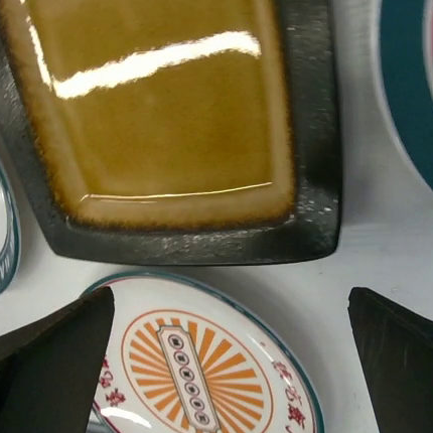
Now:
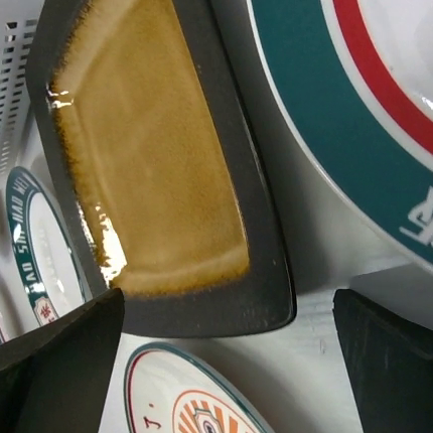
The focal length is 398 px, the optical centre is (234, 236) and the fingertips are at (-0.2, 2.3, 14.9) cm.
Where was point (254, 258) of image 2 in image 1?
[300, 204]
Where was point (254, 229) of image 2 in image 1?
[308, 177]
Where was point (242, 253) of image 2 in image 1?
[273, 196]
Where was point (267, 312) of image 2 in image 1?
[302, 248]
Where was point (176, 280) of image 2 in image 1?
[176, 214]
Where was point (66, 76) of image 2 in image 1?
out of view
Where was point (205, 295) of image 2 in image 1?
[223, 230]
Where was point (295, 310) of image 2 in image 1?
[335, 247]
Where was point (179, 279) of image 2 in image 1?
[181, 213]
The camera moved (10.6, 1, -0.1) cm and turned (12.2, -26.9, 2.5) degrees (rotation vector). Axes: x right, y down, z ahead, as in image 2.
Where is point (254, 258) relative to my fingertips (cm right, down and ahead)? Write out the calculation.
In image 1: (300, 204)
Lens distortion: small
Corrected for the turn = (300, 204) rotated by (-12.2, 26.9, -2.5) degrees = (528, 285)
Shift in x = 528 − 254 = 274 px
Pixels from centre = 528 − 234 = 294 px
Depth = (focal length × move right − pixels from centre × move ahead) / shift = (398 × 10.6 − 294 × (-0.1)) / 274 = (4218.8 − (-29.4)) / 274 = 4248.2 / 274 = 15.5 cm
Right of the camera = (x − centre x) × depth / focal length = (254 − 234) × 15.5 / 398 = 0.8 cm
Down from the camera = (y − centre y) × depth / focal length = (258 − 236) × 15.5 / 398 = 0.9 cm
From the fingertips = (right, down, depth) − fingertips = (0.8, 0.9, 15.5) − (-0.2, 2.3, 14.9) = (1.0, -1.4, 0.6) cm
Between the fingers? maybe
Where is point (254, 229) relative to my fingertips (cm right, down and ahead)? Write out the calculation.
In image 1: (308, 177)
Lens distortion: small
Corrected for the turn = (308, 177) rotated by (-12.2, 26.9, -2.5) degrees = (535, 251)
Shift in x = 535 − 254 = 281 px
Pixels from centre = 535 − 234 = 301 px
Depth = (focal length × move right − pixels from centre × move ahead) / shift = (398 × 10.6 − 301 × (-0.1)) / 281 = (4218.8 − (-30.1)) / 281 = 4248.9 / 281 = 15.1 cm
Right of the camera = (x − centre x) × depth / focal length = (254 − 234) × 15.1 / 398 = 0.8 cm
Down from the camera = (y − centre y) × depth / focal length = (229 − 236) × 15.1 / 398 = -0.3 cm
From the fingertips = (right, down, depth) − fingertips = (0.8, -0.3, 15.1) − (-0.2, 2.3, 14.9) = (1.0, -2.6, 0.2) cm
Between the fingers? no
